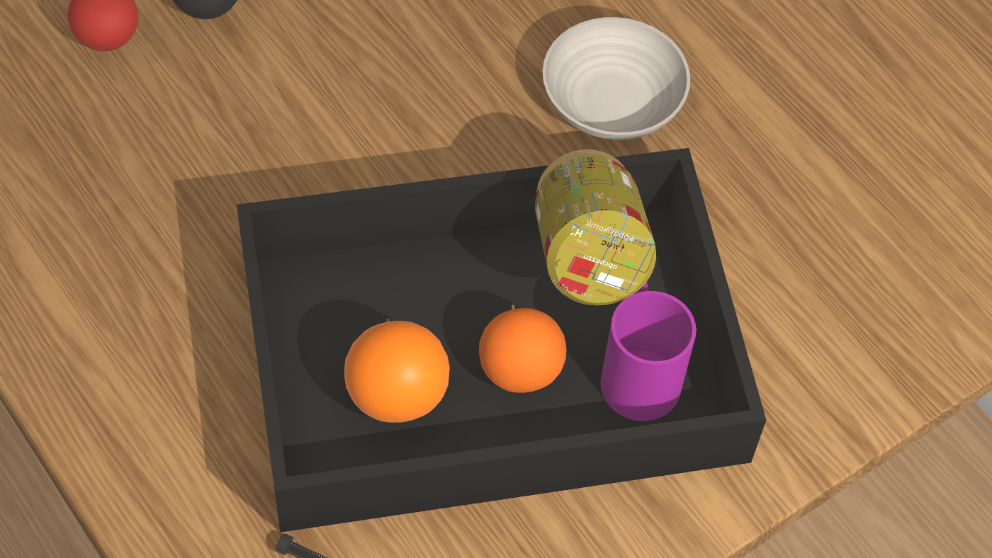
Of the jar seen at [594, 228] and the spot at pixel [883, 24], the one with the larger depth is the spot at pixel [883, 24].
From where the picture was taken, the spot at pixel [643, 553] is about 1.49 m away.
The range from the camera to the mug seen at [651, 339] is 1.56 m.
